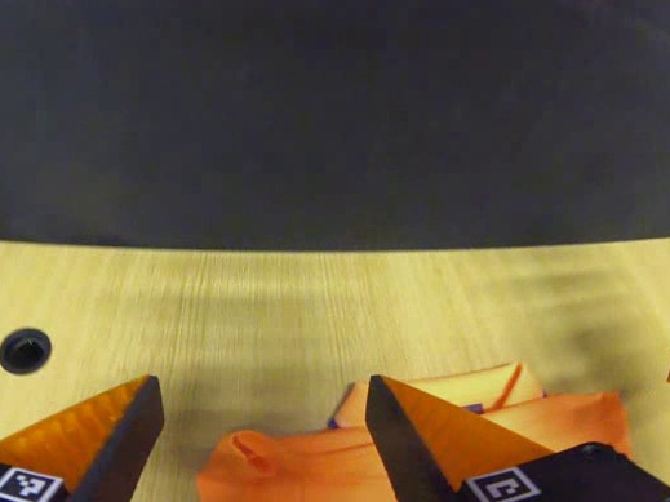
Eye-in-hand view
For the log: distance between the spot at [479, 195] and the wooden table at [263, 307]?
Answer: Roughly 22 cm.
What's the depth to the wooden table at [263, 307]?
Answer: Roughly 35 cm.
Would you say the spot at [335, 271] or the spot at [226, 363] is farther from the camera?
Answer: The spot at [335, 271].
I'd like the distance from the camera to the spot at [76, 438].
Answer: Roughly 9 cm.
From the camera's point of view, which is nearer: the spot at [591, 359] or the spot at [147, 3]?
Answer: The spot at [147, 3].
